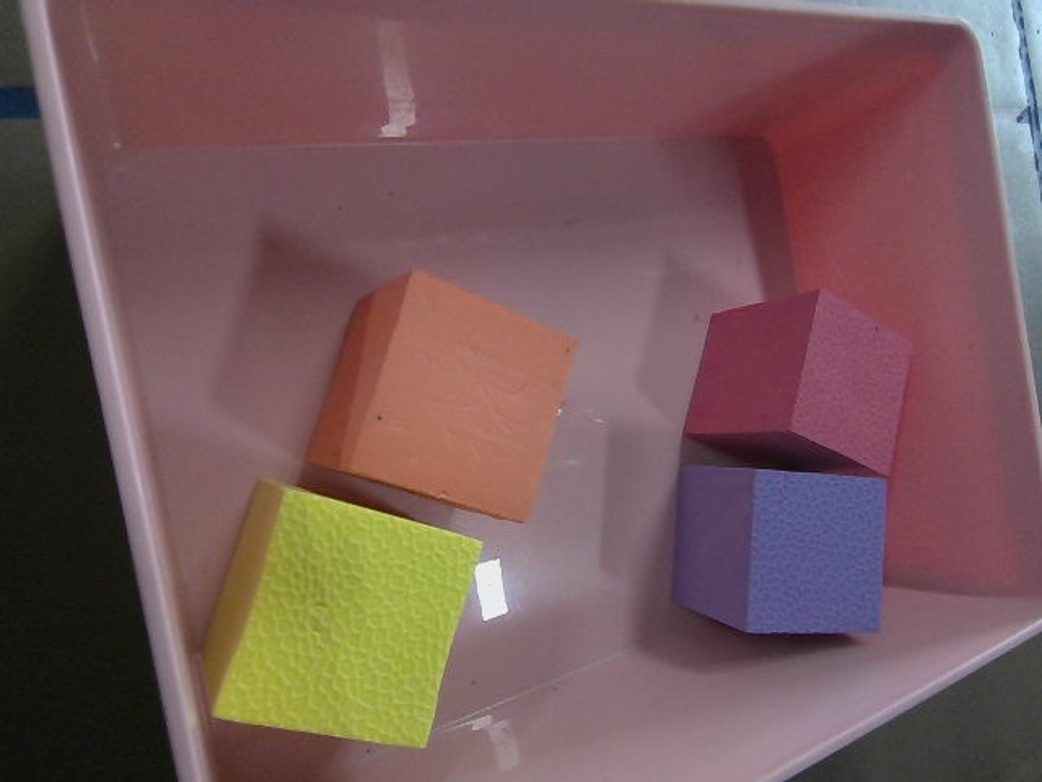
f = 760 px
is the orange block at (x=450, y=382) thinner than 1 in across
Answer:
no
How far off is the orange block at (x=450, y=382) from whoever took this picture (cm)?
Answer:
approx. 23 cm
